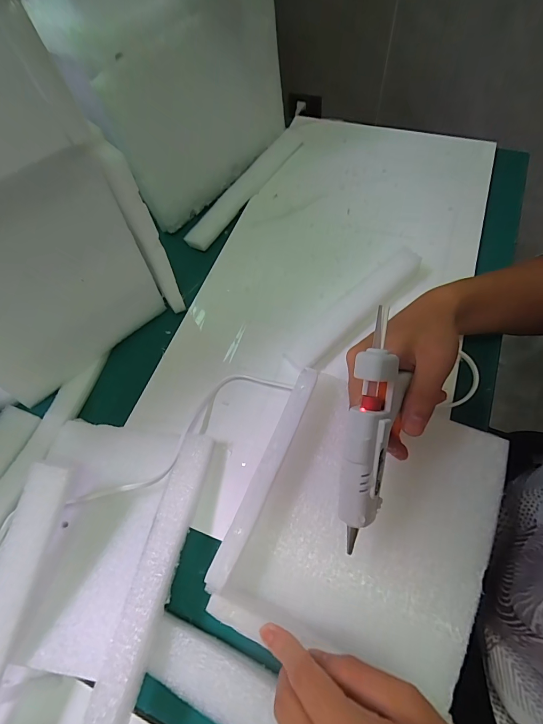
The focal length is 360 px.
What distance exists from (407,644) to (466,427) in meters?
0.167

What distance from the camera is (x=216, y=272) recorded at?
445 mm

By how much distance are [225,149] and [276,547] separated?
1.637ft

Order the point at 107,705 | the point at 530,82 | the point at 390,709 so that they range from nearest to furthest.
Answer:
the point at 390,709 < the point at 107,705 < the point at 530,82

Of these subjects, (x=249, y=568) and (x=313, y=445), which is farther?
(x=313, y=445)

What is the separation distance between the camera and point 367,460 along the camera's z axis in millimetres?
229

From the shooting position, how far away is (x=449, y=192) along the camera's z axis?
460 millimetres

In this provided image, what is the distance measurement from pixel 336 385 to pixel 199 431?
13.9 centimetres

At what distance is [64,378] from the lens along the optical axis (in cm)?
38.1

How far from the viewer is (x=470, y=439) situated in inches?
11.59

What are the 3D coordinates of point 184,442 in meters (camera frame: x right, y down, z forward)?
(-0.079, 0.073, 0.325)

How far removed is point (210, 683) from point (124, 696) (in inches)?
2.23

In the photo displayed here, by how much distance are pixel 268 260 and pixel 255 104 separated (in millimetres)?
239

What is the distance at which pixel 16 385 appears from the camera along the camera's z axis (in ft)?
1.174

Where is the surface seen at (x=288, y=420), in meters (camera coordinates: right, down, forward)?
(0.014, 0.048, 0.291)

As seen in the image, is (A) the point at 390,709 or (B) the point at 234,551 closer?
(A) the point at 390,709

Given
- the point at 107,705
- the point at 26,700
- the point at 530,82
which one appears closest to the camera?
the point at 107,705

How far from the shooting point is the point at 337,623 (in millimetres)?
261

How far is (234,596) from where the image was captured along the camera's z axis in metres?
0.250

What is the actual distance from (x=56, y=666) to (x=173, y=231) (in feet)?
1.506

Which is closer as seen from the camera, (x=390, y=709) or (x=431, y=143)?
(x=390, y=709)

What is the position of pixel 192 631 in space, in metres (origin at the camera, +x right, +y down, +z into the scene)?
(-0.060, 0.205, 0.271)

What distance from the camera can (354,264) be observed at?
43.1 centimetres
